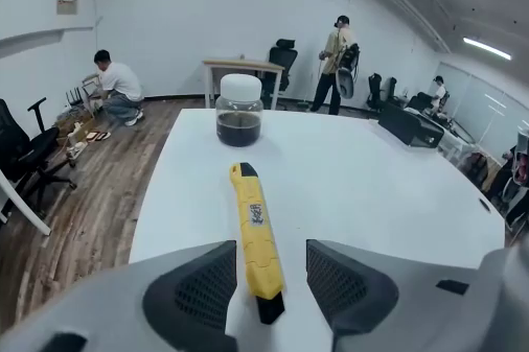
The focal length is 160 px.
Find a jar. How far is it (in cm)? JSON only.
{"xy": [239, 108], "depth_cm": 21.5}
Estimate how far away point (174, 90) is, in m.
2.27
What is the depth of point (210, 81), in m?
2.37
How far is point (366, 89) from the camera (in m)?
3.22
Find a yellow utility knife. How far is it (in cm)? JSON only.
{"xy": [262, 263], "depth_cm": 11.2}
